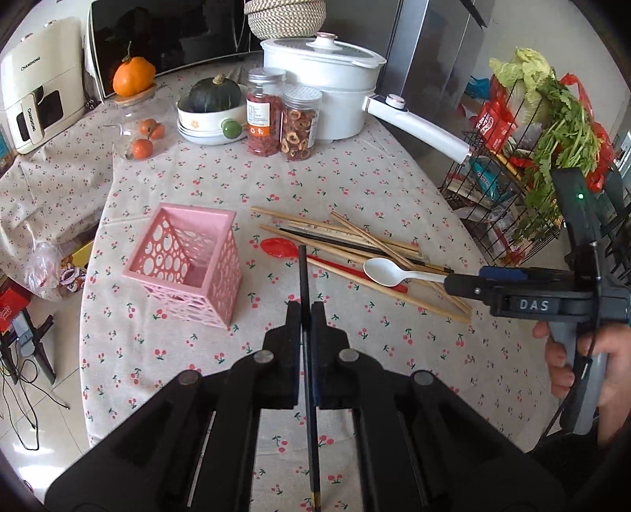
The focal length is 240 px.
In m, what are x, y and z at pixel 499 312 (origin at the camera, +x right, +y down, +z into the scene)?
(0.125, 0.041, 0.114)

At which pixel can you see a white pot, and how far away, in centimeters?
(326, 89), 32.7 centimeters

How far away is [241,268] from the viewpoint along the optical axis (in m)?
0.27

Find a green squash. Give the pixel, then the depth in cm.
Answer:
[214,96], 34.0 cm

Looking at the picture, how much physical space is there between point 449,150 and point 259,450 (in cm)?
48.7

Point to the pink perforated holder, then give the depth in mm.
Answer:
(184, 264), 245 mm

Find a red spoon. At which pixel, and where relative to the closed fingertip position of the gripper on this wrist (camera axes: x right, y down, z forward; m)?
(277, 248), offset (-0.032, -0.034, 0.162)

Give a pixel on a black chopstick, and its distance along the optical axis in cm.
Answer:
(304, 276), 14.9 cm

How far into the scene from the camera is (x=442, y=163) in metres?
1.05

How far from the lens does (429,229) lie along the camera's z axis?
0.34 meters

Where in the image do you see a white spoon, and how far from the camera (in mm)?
(383, 271), 280 mm

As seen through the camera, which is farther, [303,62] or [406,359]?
[303,62]

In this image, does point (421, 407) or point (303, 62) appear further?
point (303, 62)

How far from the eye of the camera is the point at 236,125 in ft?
1.08

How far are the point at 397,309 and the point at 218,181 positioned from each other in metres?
0.31

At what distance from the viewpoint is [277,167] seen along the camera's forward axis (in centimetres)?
37.8

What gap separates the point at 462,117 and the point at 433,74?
5.961ft

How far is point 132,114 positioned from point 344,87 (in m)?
0.37

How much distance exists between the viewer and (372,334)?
0.24 m

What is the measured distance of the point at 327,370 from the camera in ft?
0.23

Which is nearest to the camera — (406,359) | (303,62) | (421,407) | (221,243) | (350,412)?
(421,407)

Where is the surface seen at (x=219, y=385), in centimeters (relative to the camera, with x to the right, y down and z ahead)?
(-2.8, 4.4, 6.5)

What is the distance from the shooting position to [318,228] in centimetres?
31.3
